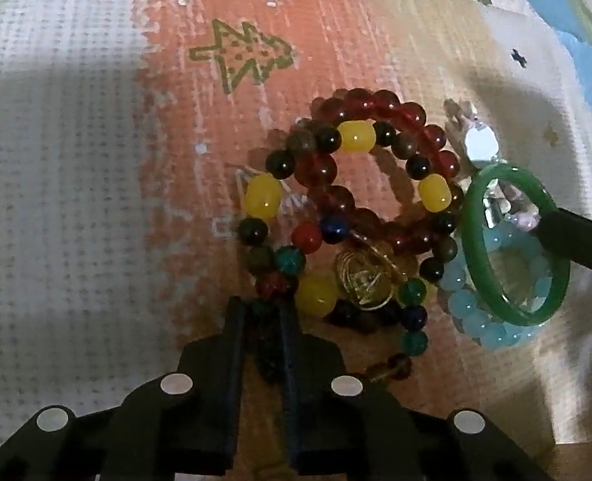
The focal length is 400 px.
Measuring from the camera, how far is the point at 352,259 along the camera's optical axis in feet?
0.449

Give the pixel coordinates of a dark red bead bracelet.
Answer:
[389, 109]

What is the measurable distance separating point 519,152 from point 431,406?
0.466ft

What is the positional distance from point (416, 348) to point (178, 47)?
142 mm

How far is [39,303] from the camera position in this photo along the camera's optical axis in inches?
3.85

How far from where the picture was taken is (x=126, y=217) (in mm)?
114

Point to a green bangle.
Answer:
(512, 239)

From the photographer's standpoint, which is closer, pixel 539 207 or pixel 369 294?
pixel 369 294

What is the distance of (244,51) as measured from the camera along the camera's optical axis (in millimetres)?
145

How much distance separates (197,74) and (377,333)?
0.115 meters

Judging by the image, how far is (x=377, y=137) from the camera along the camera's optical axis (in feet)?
0.454

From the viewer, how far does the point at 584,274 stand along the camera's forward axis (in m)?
0.187

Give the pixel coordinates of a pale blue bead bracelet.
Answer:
[480, 318]

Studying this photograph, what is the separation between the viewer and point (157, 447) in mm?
61

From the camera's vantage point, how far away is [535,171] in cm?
19.3

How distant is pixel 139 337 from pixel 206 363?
2.9 centimetres

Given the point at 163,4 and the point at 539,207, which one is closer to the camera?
the point at 163,4

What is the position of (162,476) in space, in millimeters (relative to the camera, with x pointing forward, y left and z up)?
(56, 21, -41)

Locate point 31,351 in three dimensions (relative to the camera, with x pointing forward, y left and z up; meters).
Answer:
(0.093, 0.075, -0.034)

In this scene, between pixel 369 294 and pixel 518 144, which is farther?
pixel 518 144
